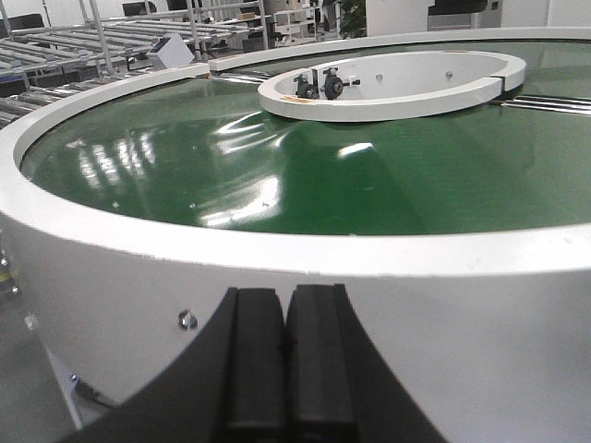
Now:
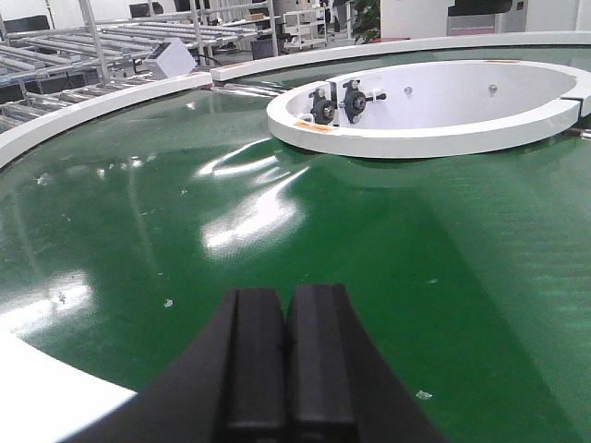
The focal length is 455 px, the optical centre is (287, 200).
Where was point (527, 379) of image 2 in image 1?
[415, 227]
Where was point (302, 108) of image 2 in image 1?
[288, 90]
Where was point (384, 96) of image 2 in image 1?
[359, 82]
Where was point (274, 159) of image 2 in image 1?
[263, 125]
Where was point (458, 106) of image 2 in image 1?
[421, 90]
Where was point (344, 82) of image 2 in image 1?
[324, 69]
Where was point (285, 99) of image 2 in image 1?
[274, 81]
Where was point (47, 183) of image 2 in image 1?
[81, 145]
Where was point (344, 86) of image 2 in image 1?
[324, 72]
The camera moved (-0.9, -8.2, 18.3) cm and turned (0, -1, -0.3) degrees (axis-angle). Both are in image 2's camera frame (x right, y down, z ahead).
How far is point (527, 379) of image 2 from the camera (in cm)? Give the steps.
Same point in image 1: (415, 227)
Lens distortion: small
Without the rotation = (415, 227) rotated by (0, 1, 0.3) degrees = (423, 228)
Disparity in y = 228 - 379 = -151 px
Pixels from centre = 228 - 200 = 28 px
Depth = (focal length * move down - pixels from centre * move ahead) / disparity = (455 * (-8.2) - 28 * 18.3) / (-151) = (-3731 - 512.4) / (-151) = -4243.4 / (-151) = 28.1 cm
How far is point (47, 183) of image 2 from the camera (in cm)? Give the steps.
Same point in image 1: (81, 145)
Lens distortion: small
Without the rotation = (81, 145) rotated by (0, 1, 0.3) degrees = (91, 144)
Disparity in x = 91 - 47 = 44 px
Pixels from centre = 91 - 287 = -196 px
Depth = (focal length * move right - pixels from centre * move ahead) / disparity = (455 * (-0.9) - (-196) * 18.3) / 44 = (-409.5 - (-3586.8)) / 44 = 3177.3 / 44 = 72.2 cm
